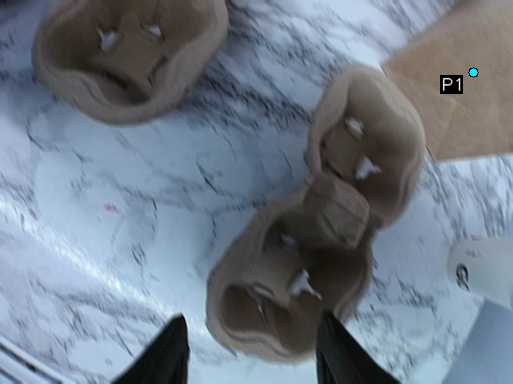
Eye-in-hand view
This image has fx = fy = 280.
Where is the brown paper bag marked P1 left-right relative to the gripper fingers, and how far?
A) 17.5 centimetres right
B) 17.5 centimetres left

A)

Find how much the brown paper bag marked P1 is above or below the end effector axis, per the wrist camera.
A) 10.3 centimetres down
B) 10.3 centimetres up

B)

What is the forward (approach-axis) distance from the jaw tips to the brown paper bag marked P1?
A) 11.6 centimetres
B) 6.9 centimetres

A)

